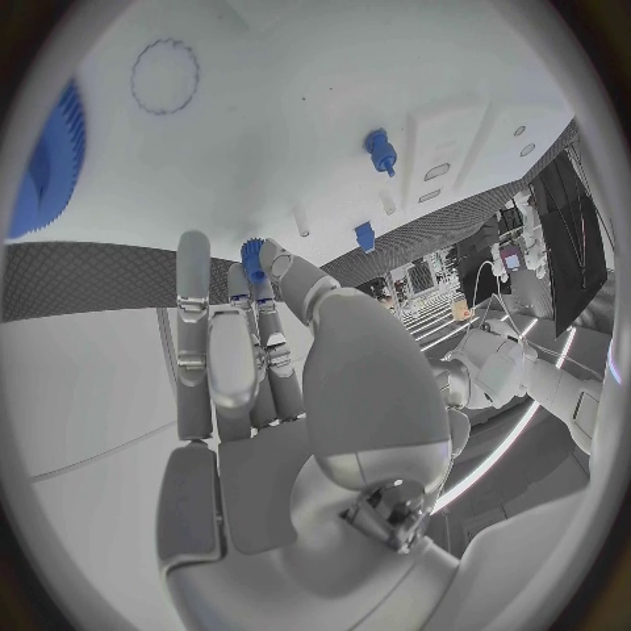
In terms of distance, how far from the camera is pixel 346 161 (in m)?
0.092

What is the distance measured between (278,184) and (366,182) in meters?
0.067

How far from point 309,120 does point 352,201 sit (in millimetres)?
83

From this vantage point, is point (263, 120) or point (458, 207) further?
point (458, 207)

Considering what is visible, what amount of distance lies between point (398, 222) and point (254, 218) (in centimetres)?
18.6

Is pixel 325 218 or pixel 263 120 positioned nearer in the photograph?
pixel 263 120

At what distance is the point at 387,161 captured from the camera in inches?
3.10

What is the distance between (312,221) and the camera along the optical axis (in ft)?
0.483

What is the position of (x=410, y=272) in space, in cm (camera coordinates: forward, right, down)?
(263.5, 168.0, -57.0)

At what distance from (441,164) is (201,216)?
0.579 feet

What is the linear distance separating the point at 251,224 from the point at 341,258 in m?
0.182

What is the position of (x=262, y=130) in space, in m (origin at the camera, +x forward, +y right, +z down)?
(0.060, -0.021, -0.065)

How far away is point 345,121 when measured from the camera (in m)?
0.066

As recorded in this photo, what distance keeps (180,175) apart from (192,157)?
0.011m

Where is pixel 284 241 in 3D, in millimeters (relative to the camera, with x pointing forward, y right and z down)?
(162, -24, -56)

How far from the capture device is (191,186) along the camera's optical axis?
0.069 meters

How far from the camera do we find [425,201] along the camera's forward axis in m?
0.155

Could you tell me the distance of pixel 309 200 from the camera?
0.119 m

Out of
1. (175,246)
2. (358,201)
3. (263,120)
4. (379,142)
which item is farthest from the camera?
(358,201)

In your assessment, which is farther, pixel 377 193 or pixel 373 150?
pixel 377 193

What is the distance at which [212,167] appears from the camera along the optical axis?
66mm

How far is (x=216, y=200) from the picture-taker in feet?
0.282

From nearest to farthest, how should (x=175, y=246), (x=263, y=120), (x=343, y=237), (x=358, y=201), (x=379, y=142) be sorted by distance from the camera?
1. (x=263, y=120)
2. (x=379, y=142)
3. (x=175, y=246)
4. (x=358, y=201)
5. (x=343, y=237)
